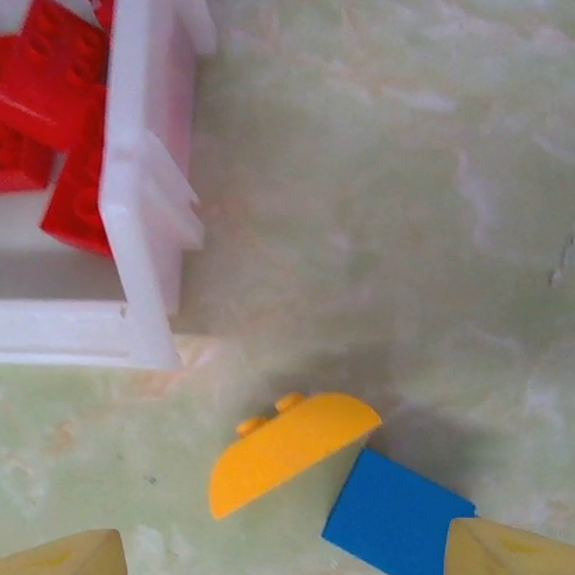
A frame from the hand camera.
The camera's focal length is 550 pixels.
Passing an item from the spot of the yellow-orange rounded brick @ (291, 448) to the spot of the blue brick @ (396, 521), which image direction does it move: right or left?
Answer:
right
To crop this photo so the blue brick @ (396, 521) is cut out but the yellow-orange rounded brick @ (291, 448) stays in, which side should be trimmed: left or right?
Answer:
right
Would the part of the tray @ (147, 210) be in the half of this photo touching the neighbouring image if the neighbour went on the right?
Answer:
no
